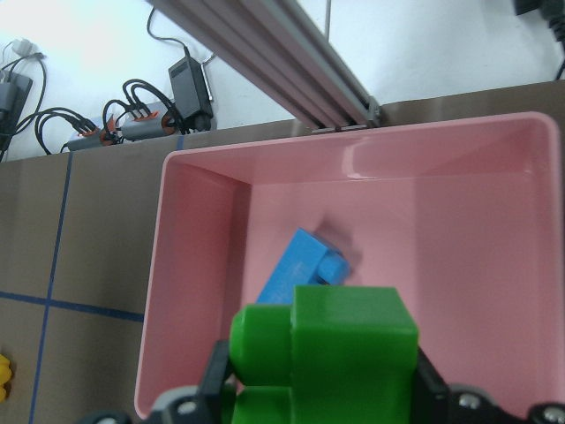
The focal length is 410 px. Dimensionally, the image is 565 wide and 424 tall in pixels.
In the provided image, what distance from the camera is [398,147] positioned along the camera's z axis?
12.41 inches

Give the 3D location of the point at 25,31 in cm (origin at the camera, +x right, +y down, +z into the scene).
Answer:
(-61.5, -42.9, 96.7)

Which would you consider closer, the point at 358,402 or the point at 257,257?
the point at 358,402

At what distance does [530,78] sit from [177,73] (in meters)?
0.477

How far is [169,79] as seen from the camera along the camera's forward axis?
670 mm

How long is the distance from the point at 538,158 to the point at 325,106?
0.538 ft

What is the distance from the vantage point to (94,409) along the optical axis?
0.537 meters

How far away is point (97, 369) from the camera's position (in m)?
0.547

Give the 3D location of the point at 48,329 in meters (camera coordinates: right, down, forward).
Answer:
(-0.355, 0.176, 0.615)

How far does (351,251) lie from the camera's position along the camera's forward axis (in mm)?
392

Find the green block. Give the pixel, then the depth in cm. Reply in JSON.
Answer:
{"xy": [327, 354], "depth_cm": 11.4}

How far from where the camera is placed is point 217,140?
50.0cm

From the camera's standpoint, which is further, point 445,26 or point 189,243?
point 445,26

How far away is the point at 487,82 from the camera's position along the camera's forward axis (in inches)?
16.86

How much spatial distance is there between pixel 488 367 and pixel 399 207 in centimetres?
14.8

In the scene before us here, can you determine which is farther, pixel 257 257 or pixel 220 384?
pixel 257 257

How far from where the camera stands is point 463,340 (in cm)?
33.2

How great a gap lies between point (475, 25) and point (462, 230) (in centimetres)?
25.2
